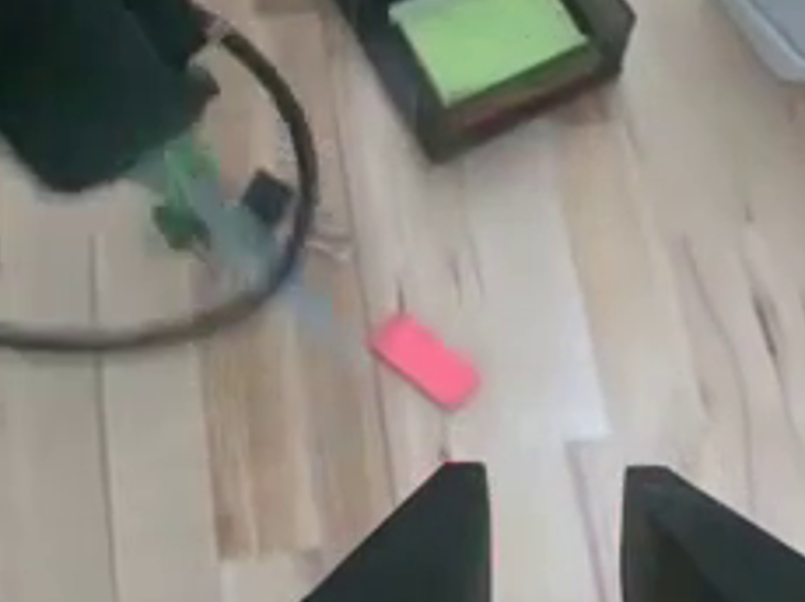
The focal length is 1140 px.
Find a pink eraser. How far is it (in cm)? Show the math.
Pixel: (425, 358)
Opposite edges: (379, 326), (472, 395)
Apparent size = sqrt((472 - 379)^2 + (395 - 326)^2) = 116 px
True size ≈ 5.2 cm
Distance = focal length * true size / apparent size = 1140 * 5.2 / 116 = 51.1 cm
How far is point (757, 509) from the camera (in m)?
0.493
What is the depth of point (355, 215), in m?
0.534
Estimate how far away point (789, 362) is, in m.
0.512
